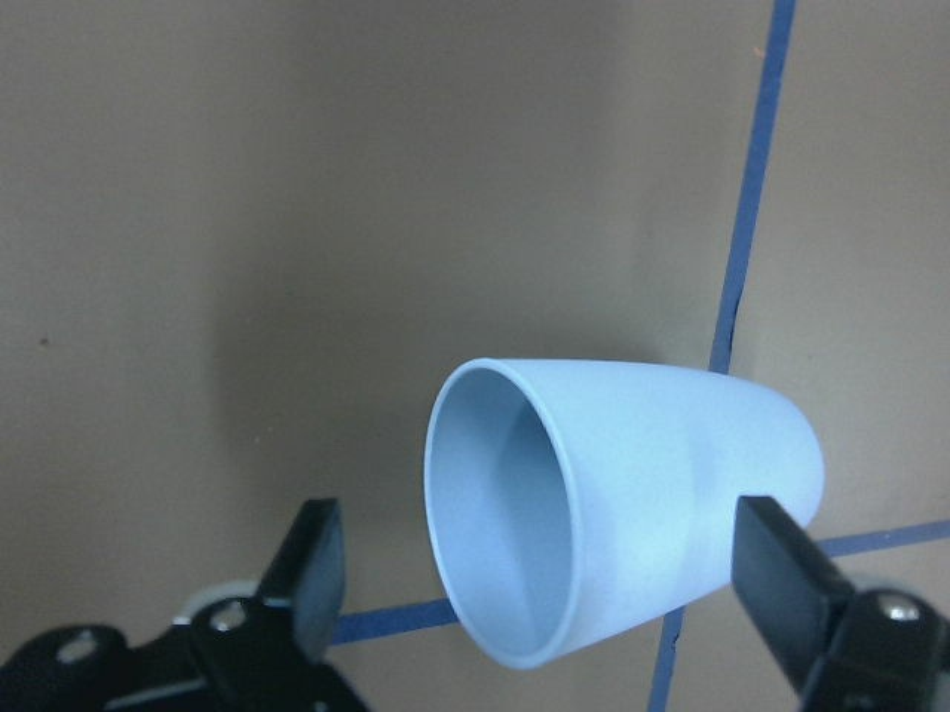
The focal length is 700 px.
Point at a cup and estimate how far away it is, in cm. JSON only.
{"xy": [585, 481], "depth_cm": 15.5}
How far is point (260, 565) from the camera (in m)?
0.207
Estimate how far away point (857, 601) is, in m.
0.107
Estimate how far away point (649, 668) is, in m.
0.285
